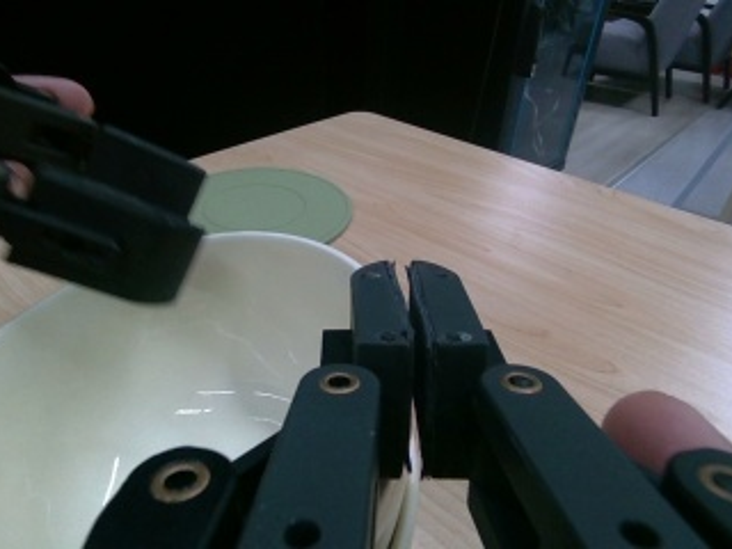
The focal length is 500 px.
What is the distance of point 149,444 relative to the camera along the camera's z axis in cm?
18.3

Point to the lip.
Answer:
[255, 245]

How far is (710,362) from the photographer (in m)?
0.286

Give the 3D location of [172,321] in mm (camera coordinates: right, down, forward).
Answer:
(-72, 17, 184)

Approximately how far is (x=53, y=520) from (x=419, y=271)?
0.488ft

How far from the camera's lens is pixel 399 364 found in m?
0.077

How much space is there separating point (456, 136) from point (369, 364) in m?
1.445

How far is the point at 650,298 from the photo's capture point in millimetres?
334

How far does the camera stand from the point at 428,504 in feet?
0.685

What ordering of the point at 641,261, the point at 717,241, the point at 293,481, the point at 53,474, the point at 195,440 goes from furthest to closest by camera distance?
the point at 717,241
the point at 641,261
the point at 195,440
the point at 53,474
the point at 293,481

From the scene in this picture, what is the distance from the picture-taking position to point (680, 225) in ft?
1.388

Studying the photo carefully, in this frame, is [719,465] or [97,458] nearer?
[719,465]

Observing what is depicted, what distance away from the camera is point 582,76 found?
5.848 ft

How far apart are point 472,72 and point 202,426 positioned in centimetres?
133.3

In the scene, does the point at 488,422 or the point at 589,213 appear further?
the point at 589,213

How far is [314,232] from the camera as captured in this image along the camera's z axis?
1.238 ft

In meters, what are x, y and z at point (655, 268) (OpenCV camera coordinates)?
(0.211, -0.004, 0.364)

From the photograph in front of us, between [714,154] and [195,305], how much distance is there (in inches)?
66.21
